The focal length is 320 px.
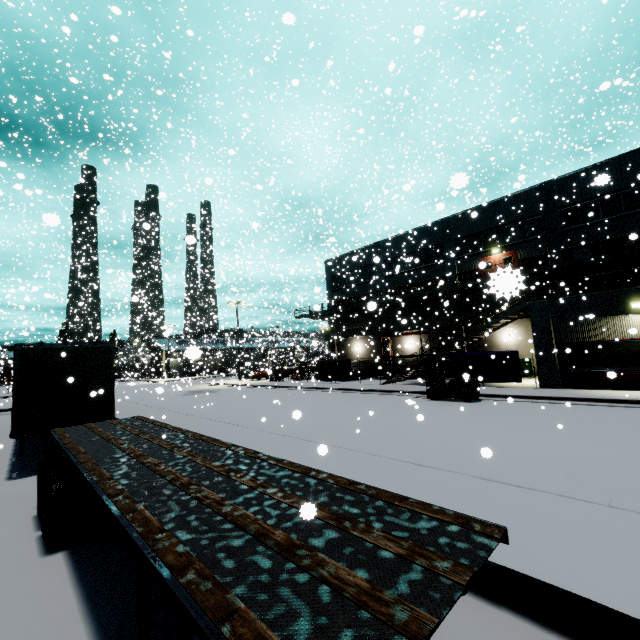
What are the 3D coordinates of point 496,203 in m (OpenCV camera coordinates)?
(15.24, -10.06, 27.62)

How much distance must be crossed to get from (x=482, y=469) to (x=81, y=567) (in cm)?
795

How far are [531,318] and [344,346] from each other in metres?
23.2

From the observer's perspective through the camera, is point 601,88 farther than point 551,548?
Yes

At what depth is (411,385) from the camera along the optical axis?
23.3 metres

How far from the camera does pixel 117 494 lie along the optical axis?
3768 mm

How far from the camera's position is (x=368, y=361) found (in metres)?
34.2

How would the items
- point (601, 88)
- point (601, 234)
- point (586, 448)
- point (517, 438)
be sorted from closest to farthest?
1. point (601, 88)
2. point (586, 448)
3. point (517, 438)
4. point (601, 234)

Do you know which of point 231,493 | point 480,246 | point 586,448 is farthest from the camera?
point 480,246

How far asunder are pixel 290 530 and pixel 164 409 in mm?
18810

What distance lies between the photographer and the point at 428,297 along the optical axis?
104ft

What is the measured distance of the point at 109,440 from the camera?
21.7 ft

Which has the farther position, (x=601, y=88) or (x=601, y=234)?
(x=601, y=234)

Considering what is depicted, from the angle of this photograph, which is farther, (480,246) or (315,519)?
(480,246)

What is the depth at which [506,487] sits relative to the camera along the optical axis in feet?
19.2

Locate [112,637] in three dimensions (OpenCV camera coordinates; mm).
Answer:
(-2397, 3668, 3697)

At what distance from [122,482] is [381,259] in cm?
3412

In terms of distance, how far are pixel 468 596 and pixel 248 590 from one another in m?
3.40

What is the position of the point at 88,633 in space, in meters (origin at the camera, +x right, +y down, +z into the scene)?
(-2.73, 3.70, 3.78)

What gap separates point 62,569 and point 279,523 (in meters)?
4.72

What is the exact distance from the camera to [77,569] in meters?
5.01

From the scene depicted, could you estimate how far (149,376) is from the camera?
68438 millimetres

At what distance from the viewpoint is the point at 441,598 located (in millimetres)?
1922
